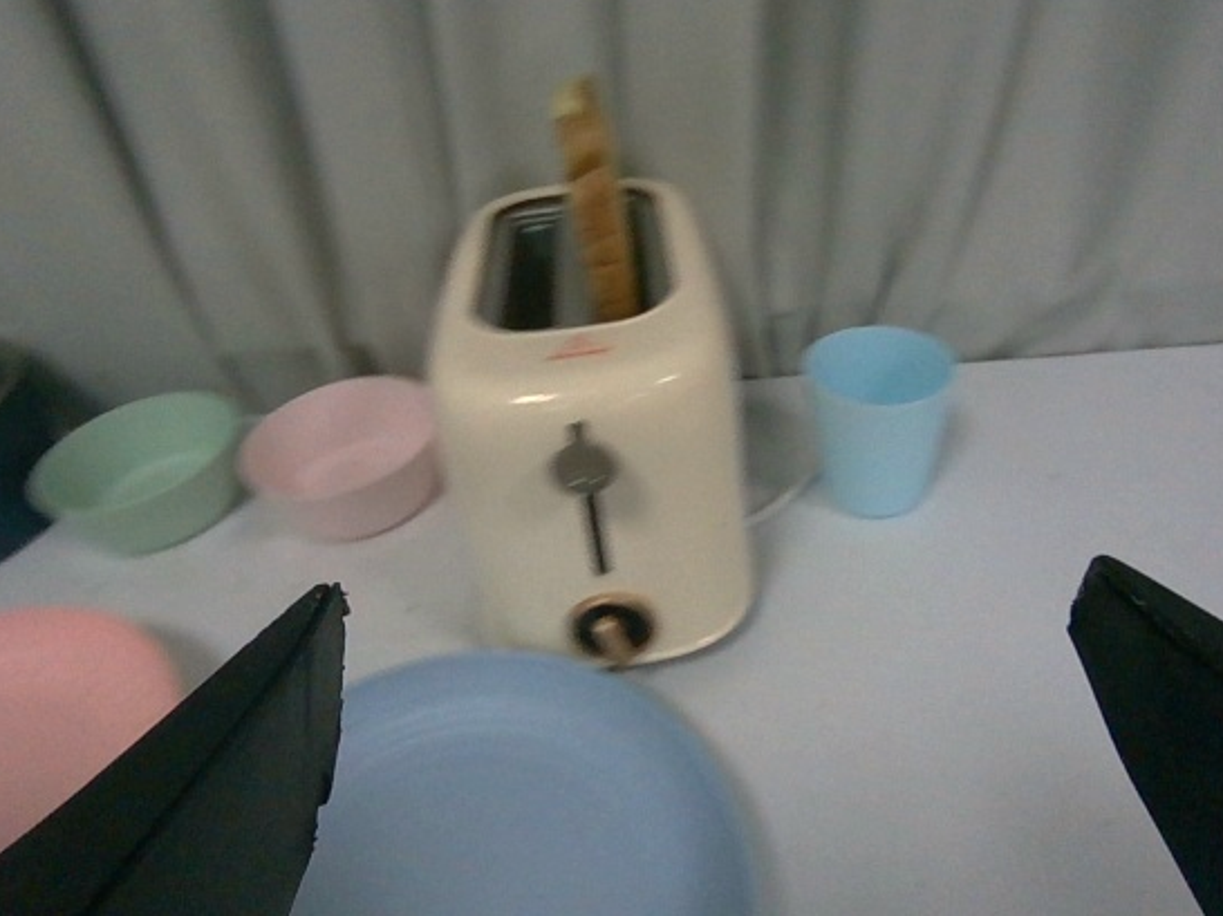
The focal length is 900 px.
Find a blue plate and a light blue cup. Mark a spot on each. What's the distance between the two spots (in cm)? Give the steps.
Blue plate: at (514, 782), depth ≈ 36.9 cm
Light blue cup: at (881, 379), depth ≈ 48.4 cm
Gap in the image plane ≈ 25.3 cm
Depth gap = 48.4 - 36.9 = 11.5 cm
Straight-line distance = sqrt(gap in the image plane^2 + depth gap^2) = sqrt(25.3^2 + 11.5^2) = 27.8 cm
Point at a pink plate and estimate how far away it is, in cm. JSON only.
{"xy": [10, 704], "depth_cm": 43.3}
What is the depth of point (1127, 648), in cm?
8.8
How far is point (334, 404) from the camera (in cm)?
56.4
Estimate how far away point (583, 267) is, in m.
0.413
